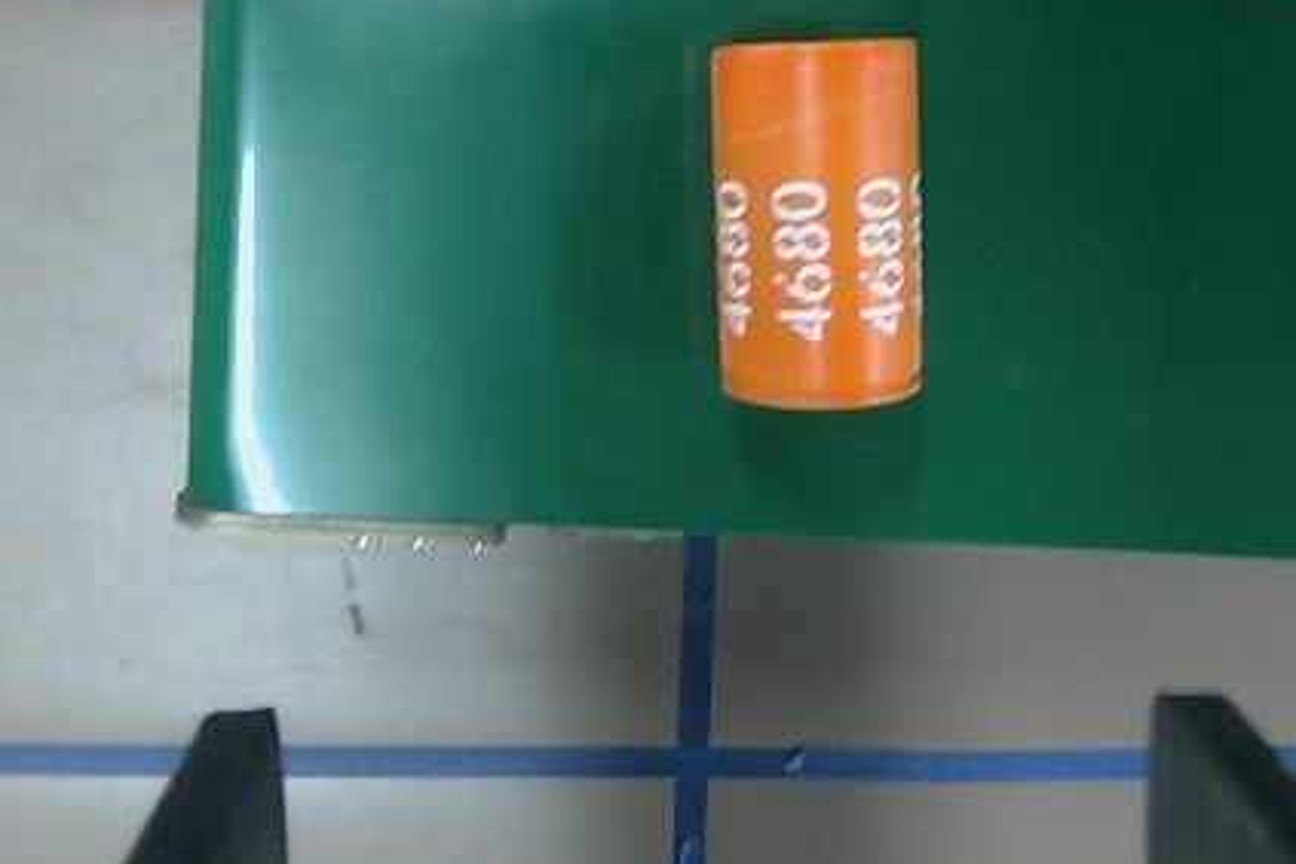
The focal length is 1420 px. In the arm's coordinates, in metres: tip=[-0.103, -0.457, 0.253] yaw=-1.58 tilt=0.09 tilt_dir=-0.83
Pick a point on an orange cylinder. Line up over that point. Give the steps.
Orange cylinder: at (819, 231)
Going straight down, the gripper lands at: (603, 419)
Error right in the picture ≈ 0.047 m
Error up in the picture ≈ 0.046 m
Picture right, in the arm's axes = (cos(yaw), sin(yaw)) = (cos(-1.58), sin(-1.58)) = (-0.009, -1.000)
Picture up, in the arm's axes = (-sin(yaw), cos(yaw)) = (1.000, -0.009)
Move = error right × picture right + error up × picture up = 0.047 × (-0.009, -1.000) + 0.046 × (1.000, -0.009) = (0.046, -0.047) m
Goal = tip + move = (-0.103, -0.457) + (0.046, -0.047) = (-0.057, -0.504) m
Length of the move = √(0.046² + (-0.047)²) = 0.066 m
Lined up before the move (within 0.02 m)? 0.066 ≥ 0.02, so no
